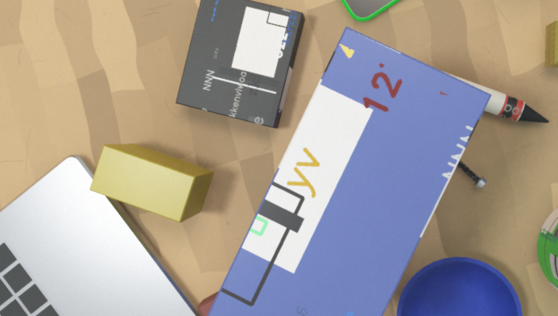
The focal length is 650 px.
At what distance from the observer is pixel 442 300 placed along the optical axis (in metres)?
0.463

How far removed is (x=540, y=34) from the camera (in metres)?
0.454

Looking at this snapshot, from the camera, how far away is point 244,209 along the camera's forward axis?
0.480 meters

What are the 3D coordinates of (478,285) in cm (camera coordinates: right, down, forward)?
(14.1, 9.0, 45.9)

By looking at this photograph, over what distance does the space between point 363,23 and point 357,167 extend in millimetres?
224

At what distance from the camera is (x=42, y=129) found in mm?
494

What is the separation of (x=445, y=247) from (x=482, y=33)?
15.4 cm

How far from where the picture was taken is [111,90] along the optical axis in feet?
1.600

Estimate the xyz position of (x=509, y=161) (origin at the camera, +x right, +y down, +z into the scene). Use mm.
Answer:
(164, 3, 459)

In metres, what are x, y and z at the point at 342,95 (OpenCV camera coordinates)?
(0.026, -0.026, 0.268)

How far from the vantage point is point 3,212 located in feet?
1.597

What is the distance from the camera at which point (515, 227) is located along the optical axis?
0.460 meters

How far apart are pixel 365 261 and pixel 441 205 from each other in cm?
21.2

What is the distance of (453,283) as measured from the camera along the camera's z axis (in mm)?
462

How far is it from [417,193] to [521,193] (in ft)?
0.739

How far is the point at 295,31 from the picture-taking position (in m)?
0.446
